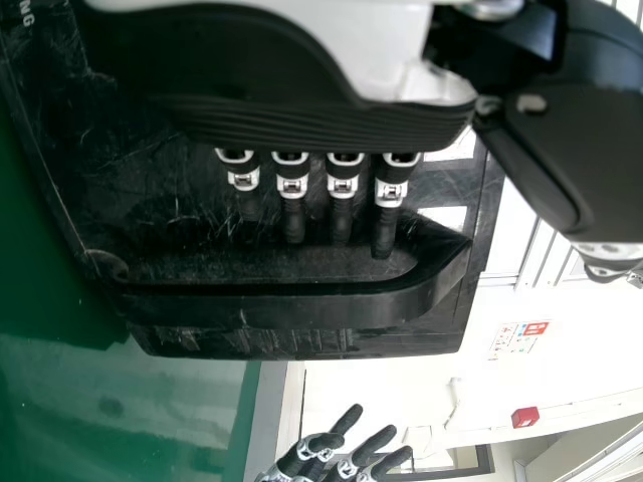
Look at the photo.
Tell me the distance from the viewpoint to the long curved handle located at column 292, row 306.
approximately 18.3 cm
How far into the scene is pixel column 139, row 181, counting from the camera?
approximately 18.3 cm
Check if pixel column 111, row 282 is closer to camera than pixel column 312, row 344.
yes
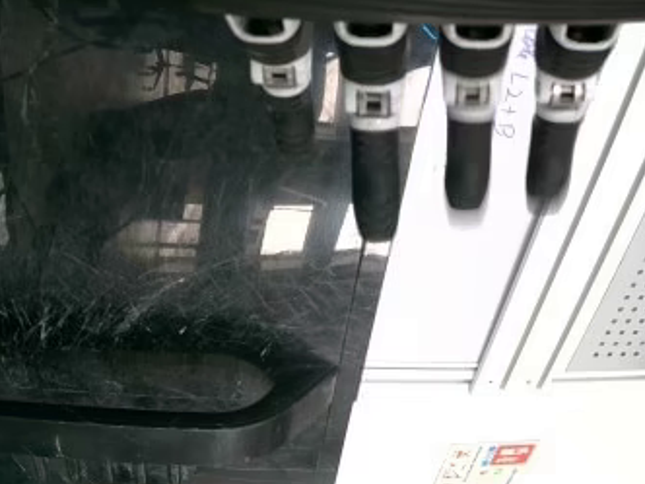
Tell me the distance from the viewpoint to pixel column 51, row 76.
approximately 24.0 cm
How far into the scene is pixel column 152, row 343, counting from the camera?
approximately 31.8 cm
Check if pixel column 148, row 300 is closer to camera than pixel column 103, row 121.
no
